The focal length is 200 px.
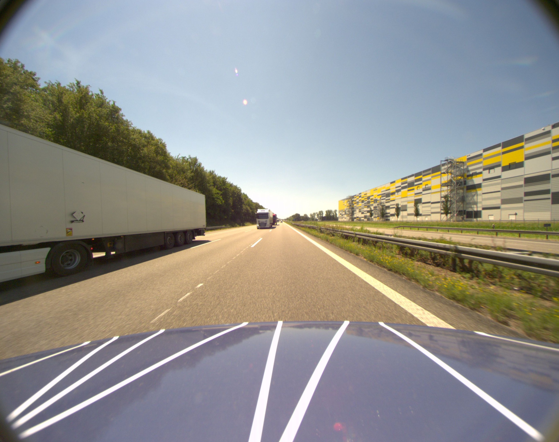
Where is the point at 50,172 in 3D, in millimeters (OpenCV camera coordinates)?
(-6599, -1450, 5628)

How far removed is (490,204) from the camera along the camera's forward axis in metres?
73.0

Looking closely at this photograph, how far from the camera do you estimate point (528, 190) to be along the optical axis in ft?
202

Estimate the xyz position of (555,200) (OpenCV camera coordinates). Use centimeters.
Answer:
(7780, -637, 5567)

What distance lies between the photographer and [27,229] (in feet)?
16.8

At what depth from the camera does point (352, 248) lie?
10.1m

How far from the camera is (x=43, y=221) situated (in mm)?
5451

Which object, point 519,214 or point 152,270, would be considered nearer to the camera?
point 152,270

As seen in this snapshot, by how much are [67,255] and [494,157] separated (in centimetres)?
10941

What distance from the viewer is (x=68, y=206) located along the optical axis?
6089mm

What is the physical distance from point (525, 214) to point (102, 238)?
10083 centimetres

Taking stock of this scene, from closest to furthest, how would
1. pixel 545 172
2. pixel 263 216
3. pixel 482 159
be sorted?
pixel 263 216 < pixel 545 172 < pixel 482 159

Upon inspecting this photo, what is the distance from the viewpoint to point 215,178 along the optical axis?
2251 inches

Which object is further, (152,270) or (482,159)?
(482,159)

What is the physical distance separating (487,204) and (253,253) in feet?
335

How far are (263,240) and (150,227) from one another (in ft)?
27.1

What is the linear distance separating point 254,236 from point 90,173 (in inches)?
600

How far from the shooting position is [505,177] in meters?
67.9

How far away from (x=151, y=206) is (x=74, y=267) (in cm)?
419

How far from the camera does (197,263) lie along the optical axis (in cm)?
799

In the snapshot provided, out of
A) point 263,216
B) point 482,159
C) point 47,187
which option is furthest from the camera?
point 482,159

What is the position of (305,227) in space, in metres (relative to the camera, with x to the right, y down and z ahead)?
(4.29, 0.70, 33.85)

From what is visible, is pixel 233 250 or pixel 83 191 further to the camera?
pixel 233 250
